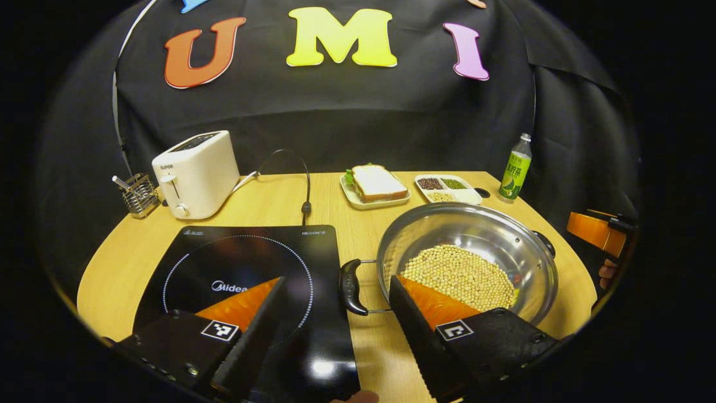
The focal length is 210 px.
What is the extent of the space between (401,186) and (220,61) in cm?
67.7

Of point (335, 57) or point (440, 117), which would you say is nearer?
point (335, 57)

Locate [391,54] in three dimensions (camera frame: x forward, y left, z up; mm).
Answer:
(494, -118, 526)

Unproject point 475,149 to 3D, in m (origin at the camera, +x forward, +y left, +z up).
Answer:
(0.673, -0.450, 0.216)

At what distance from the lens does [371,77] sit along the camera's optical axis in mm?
534

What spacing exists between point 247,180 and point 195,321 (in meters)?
0.527

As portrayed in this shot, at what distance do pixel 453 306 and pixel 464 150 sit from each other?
731mm

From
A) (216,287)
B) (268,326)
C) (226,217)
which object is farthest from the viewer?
(226,217)

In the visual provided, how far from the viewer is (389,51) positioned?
1.598 feet

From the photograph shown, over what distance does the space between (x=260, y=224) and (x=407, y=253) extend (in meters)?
0.267

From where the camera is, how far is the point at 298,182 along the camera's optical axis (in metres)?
0.521

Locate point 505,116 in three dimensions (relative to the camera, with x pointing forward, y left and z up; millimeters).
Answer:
(580, -578, 356)

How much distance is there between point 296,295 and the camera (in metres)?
0.194

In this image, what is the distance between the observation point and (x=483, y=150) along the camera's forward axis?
672 mm

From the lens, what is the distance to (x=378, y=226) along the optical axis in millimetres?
370

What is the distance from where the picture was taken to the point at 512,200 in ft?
1.392

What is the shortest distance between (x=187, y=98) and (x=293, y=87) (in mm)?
360

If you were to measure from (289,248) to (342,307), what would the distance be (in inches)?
4.38

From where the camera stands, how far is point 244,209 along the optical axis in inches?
15.43

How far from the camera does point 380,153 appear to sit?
682 millimetres

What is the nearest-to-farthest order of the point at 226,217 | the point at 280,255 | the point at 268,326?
the point at 268,326, the point at 280,255, the point at 226,217

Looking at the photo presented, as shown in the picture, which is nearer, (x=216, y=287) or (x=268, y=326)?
(x=268, y=326)
